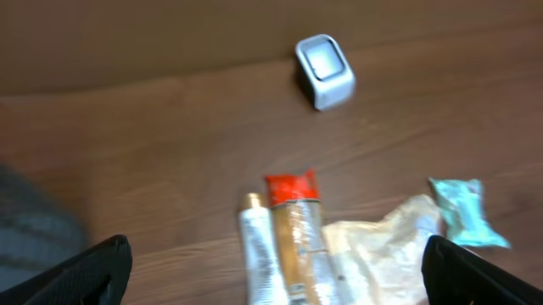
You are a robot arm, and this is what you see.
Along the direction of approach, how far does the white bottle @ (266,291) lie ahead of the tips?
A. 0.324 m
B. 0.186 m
B. 0.186 m
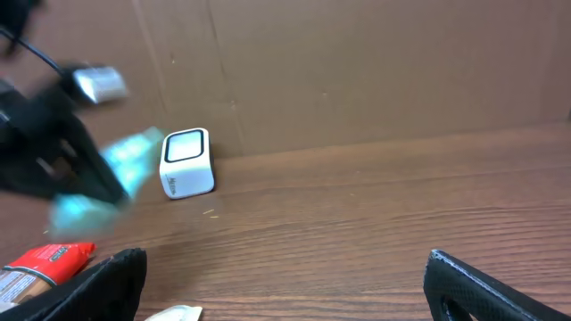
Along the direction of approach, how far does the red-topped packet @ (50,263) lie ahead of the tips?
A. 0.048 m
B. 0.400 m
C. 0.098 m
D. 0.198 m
D. 0.198 m
